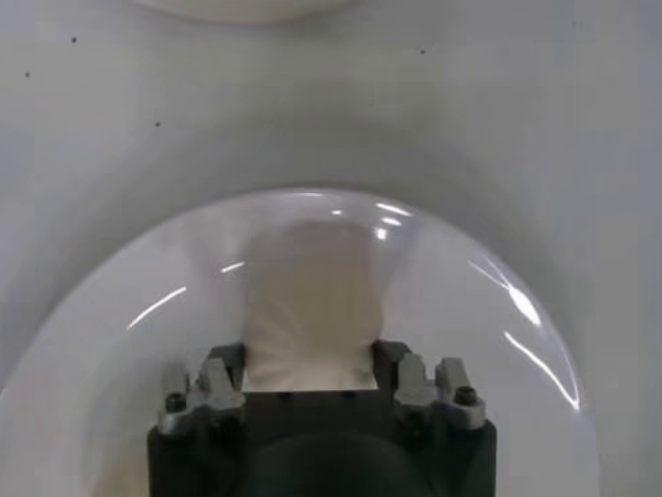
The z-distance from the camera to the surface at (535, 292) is 27.1 cm.
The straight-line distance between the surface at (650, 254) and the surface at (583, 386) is 9.6 cm.
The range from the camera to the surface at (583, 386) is 25.2 cm.
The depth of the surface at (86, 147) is 22.7 cm.
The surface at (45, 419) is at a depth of 20.5 cm.
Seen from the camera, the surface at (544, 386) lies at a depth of 25.2 cm.
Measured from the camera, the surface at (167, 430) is 13.6 cm away.
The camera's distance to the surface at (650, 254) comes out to 28.3 cm.
